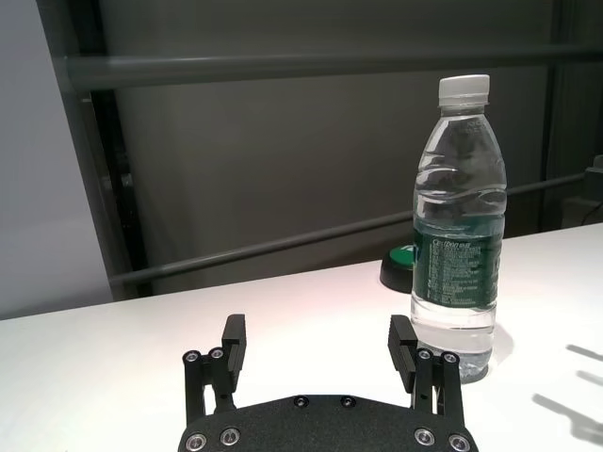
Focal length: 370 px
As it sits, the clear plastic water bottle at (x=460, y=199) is 0.218m tall.
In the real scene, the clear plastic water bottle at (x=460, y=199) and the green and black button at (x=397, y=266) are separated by 0.204m, point to point.
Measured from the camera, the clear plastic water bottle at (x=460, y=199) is 0.243m away.
